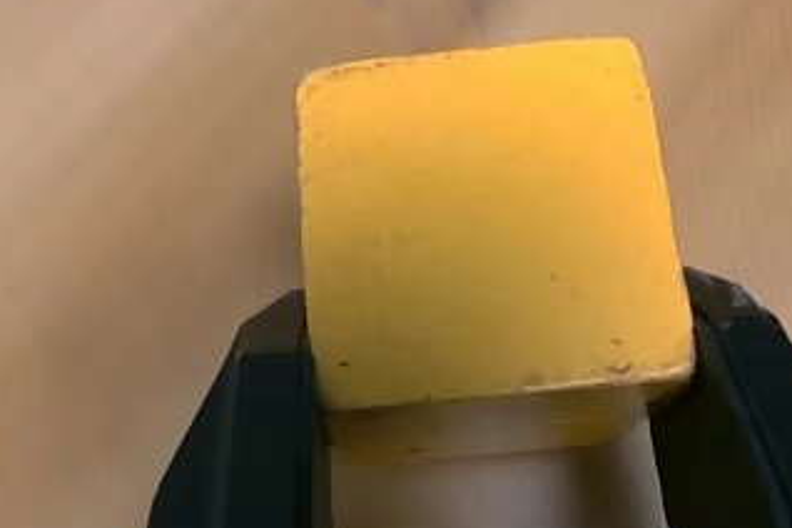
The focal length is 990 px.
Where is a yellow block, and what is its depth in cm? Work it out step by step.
Location: (496, 302)
Edges: (308, 270), (674, 231)
Size in pixels = √((674 − 308)² + (270 − 231)²) = 368 px
Actual size ≈ 4.0 cm
Depth = focal length × actual size ÷ size in pixels = 990 × 4.0 ÷ 368 = 10.8 cm
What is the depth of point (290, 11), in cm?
17.4
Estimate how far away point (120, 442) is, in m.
0.15
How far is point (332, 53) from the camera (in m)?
0.17
